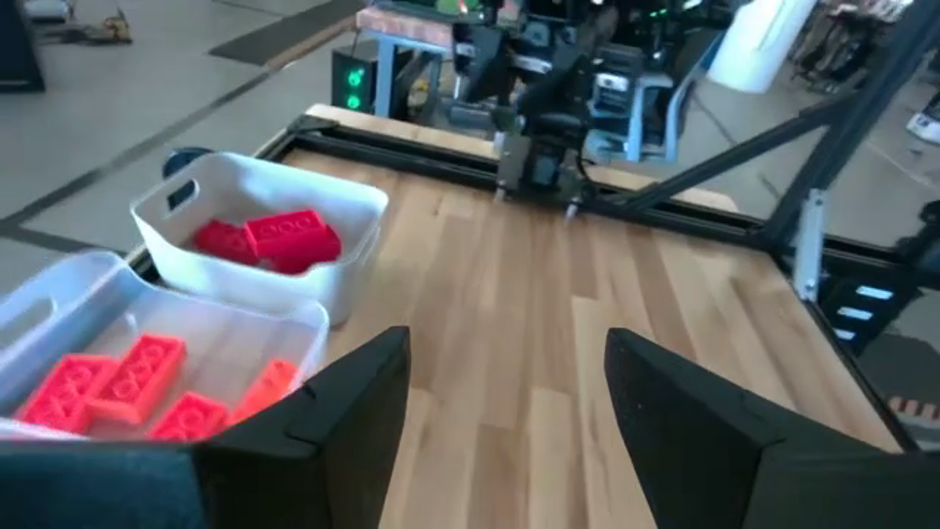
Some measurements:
- The red block at (138, 382), relative to the gripper: left side or right side?
Options: right | left
- left
- Gripper-to-orange block at (272, 382) alignment offset, please.
Options: right by 15.9 cm, up by 14.3 cm | left by 15.9 cm, down by 14.3 cm | left by 15.9 cm, up by 14.3 cm | right by 15.9 cm, down by 14.3 cm
- left by 15.9 cm, down by 14.3 cm
- Along the approach axis, how far is the orange block at (272, 382) ahead of the jaws?
Options: 35.3 cm | 20.4 cm
- 20.4 cm
- what's the forward distance to the red block at (138, 382) from the fingertips along the gripper's pointing direction
Options: 34.3 cm | 18.6 cm
- 18.6 cm
